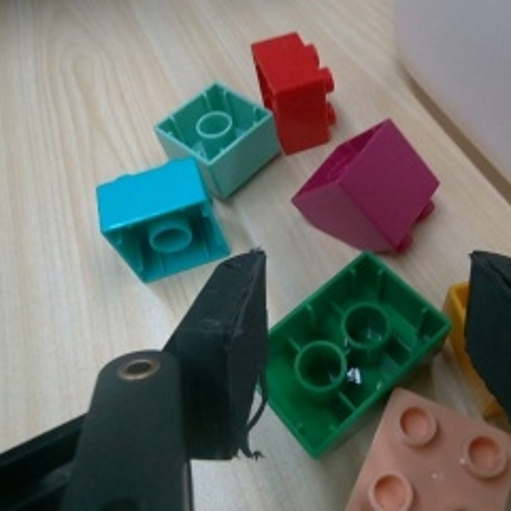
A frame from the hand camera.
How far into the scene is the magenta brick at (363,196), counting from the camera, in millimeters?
The magenta brick at (363,196) appears at a camera distance of 139 mm.

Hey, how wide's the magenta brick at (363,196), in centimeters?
The magenta brick at (363,196) measures 4 cm across.

